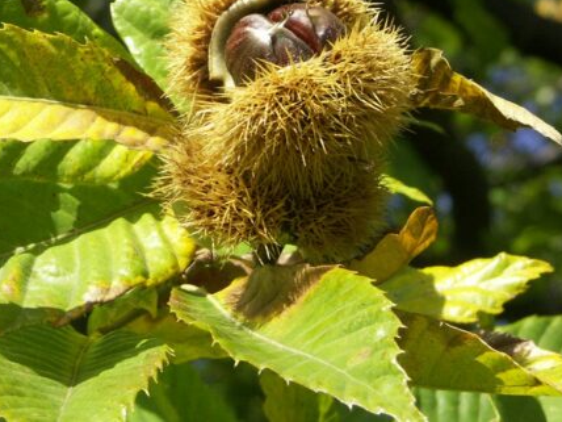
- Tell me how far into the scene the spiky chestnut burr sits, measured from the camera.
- The spiky chestnut burr sits about 15.8 inches away.
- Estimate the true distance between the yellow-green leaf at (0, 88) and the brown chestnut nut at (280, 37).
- It comes to 2.6 inches.
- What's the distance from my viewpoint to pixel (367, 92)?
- That's 16.0 inches.
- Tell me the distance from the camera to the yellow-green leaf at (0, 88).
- Around 16.0 inches.
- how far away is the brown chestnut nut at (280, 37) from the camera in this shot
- Maybe 16.2 inches.
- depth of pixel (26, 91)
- 16.1 inches from the camera.
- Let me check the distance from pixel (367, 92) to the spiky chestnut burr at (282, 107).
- Just about 0.8 inches.
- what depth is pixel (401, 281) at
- Around 17.1 inches.
